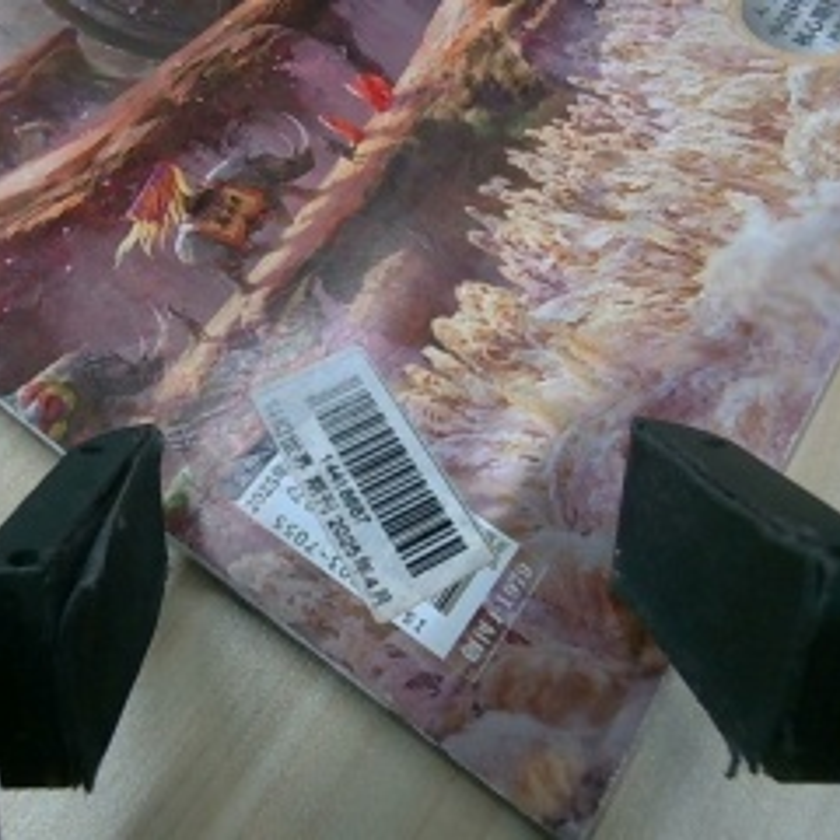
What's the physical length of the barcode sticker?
Approx. 4.0 centimeters
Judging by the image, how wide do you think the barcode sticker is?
Approx. 2.0 centimeters
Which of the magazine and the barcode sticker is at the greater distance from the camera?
The magazine
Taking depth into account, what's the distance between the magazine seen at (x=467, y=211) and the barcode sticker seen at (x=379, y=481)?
Approx. 5.6 centimeters
